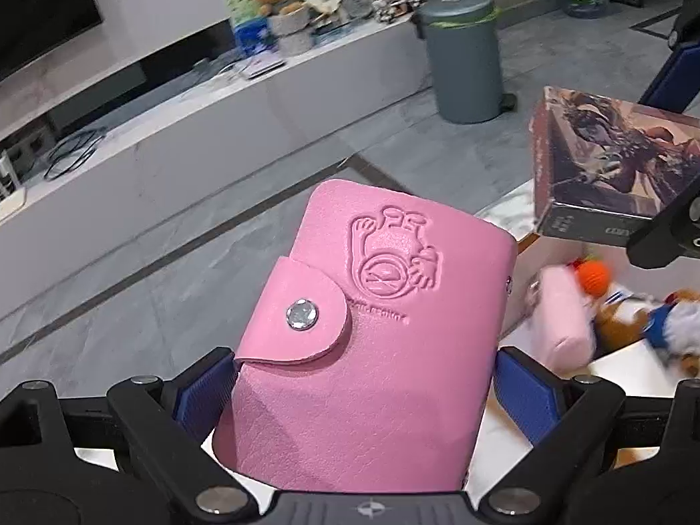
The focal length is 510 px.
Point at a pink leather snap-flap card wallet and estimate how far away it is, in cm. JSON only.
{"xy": [369, 344], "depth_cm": 13.4}
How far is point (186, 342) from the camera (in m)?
1.09
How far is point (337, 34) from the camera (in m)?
1.58
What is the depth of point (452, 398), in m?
0.13
